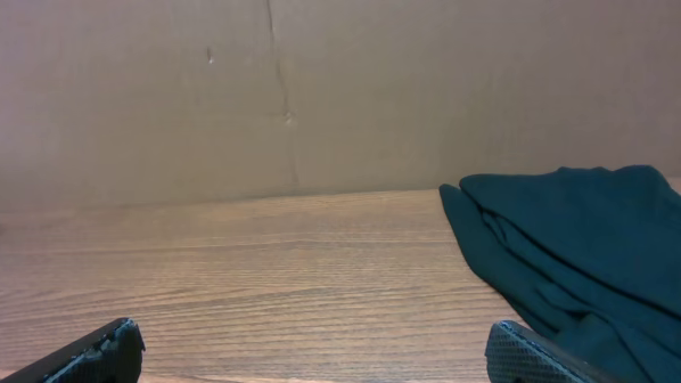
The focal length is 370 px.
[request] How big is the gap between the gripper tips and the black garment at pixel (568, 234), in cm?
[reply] about 43.1 centimetres
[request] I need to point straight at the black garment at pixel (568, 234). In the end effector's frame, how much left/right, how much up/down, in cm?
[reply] right: 28.7 centimetres, then down: 13.2 centimetres
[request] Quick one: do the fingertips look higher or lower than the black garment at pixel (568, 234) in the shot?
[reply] lower
